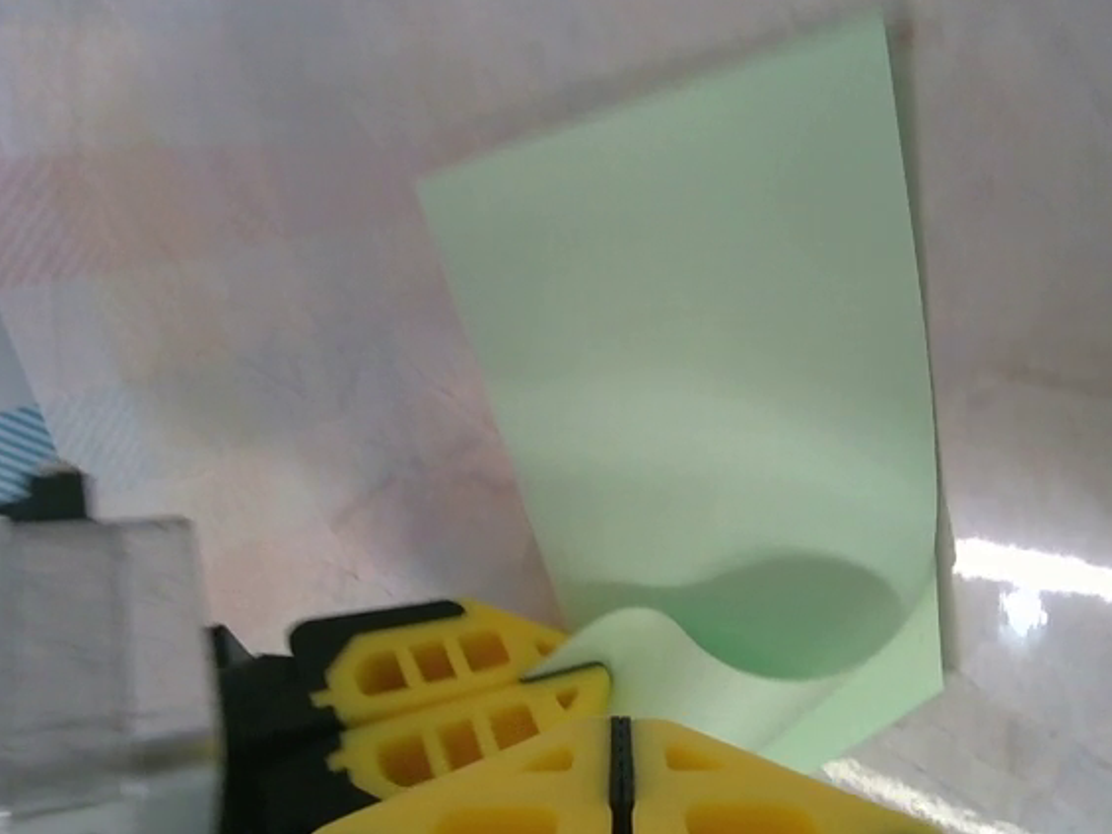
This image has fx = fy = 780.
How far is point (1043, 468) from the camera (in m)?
0.106
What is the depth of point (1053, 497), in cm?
10.6
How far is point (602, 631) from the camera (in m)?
0.179
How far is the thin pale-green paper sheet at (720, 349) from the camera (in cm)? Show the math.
Real span: about 12.3 cm
Edges: (648, 99), (837, 752)
Span in the image = sqrt((837 - 648)^2 + (752 - 99)^2) = 680 px
Distance from the camera = focal length * real span / span in the image = 780 * 12.3 / 680 = 14.1 cm
